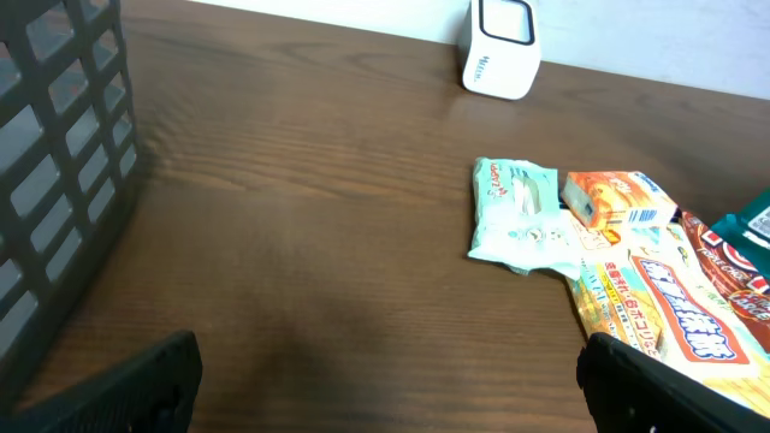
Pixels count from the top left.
(1) How far forward until the jaws are level with the teal packet located at (741, 229)? Answer in a sentence.
Solution: Along the tool axis, the teal packet located at (741, 229) sits beyond the tool tip by 23.4 cm.
(2) Please say if the teal packet located at (741, 229) is on the left or right of the tool. Answer in a sentence.
Solution: To bring the tool in line with the teal packet located at (741, 229), nudge it right.
